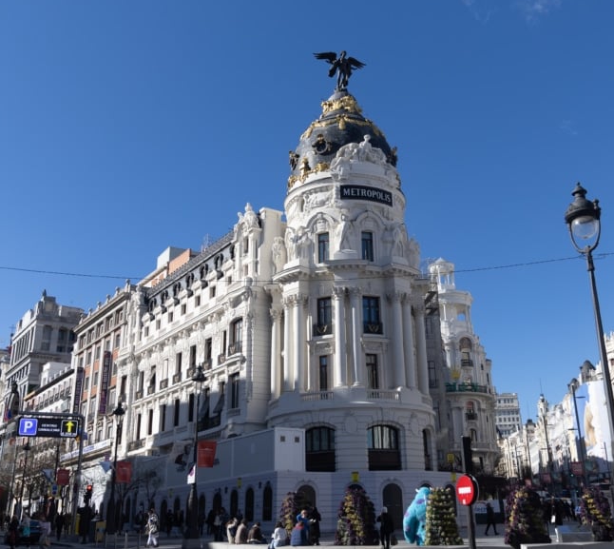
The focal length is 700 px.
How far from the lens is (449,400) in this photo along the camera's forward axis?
254ft

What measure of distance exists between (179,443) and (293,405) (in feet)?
43.4

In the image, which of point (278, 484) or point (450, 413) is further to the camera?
point (450, 413)

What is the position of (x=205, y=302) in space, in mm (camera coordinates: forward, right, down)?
(56569, -8267, 2251)

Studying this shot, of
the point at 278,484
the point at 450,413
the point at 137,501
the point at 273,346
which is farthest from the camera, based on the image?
the point at 450,413

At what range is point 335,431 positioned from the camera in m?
43.3

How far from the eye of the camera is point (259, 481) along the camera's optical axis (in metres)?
41.0

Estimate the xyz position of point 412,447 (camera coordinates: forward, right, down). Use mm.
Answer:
(43565, 6538, 10779)

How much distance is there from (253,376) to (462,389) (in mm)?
36329

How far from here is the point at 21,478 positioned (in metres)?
71.2

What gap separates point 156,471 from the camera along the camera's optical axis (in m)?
53.0

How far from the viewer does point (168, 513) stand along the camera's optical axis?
4544 centimetres

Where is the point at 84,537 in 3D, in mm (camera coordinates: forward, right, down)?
(40115, -12938, 15228)

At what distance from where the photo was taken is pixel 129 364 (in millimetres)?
66259

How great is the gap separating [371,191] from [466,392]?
36374 mm

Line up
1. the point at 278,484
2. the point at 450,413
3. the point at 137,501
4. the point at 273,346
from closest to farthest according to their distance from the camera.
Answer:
the point at 278,484 → the point at 273,346 → the point at 137,501 → the point at 450,413

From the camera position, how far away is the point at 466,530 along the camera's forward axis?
130 ft

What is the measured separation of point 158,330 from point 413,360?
26484 mm

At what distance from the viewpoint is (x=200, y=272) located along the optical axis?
58.7 m

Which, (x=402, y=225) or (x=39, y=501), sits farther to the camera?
(x=39, y=501)

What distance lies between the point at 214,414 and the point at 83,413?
100 ft

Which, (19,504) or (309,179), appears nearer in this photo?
(309,179)

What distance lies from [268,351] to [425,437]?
1241cm
